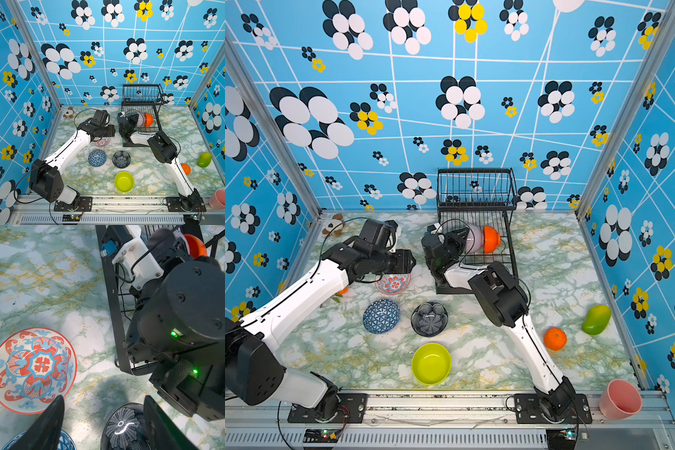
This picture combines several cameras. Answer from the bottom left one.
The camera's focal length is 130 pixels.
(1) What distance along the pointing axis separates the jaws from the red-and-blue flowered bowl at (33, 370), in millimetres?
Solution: I'd say 119 millimetres.
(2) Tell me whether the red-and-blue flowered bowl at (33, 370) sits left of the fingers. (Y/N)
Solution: Y
